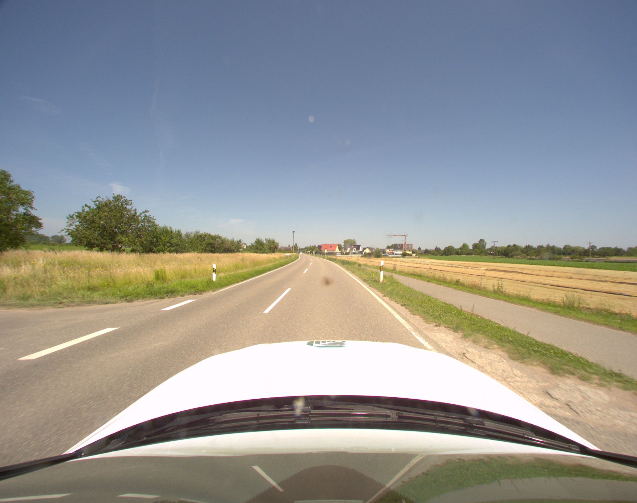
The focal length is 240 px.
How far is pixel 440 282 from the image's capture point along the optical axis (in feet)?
47.8

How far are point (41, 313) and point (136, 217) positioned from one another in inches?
1127

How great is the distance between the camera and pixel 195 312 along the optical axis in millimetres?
6350

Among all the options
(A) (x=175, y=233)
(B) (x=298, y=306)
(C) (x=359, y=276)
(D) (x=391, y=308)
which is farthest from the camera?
(A) (x=175, y=233)

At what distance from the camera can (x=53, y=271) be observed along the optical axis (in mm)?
8431

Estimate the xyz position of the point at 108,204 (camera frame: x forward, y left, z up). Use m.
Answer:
(28.93, 26.05, 5.40)

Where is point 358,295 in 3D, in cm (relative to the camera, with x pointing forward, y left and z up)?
(835, -125, -156)

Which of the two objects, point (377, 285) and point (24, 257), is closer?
point (377, 285)

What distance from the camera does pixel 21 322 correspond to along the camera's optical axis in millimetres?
5572

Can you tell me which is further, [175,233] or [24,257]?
[175,233]

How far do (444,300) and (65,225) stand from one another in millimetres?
35945

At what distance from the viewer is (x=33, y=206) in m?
20.6

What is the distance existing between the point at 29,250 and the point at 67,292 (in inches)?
811

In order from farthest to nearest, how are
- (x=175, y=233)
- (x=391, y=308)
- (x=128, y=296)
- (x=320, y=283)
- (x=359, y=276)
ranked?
1. (x=175, y=233)
2. (x=359, y=276)
3. (x=320, y=283)
4. (x=128, y=296)
5. (x=391, y=308)

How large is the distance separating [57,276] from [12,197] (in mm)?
18395

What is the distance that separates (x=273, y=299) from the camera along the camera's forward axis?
26.1ft

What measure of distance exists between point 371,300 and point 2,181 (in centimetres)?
2771

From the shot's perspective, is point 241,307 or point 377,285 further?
point 377,285

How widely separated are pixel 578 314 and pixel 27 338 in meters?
12.9

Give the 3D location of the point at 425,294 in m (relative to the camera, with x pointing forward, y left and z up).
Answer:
(8.83, -3.79, -1.62)

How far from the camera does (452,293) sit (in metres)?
10.5

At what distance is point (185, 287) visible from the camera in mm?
9972

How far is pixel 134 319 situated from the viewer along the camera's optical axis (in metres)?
5.70
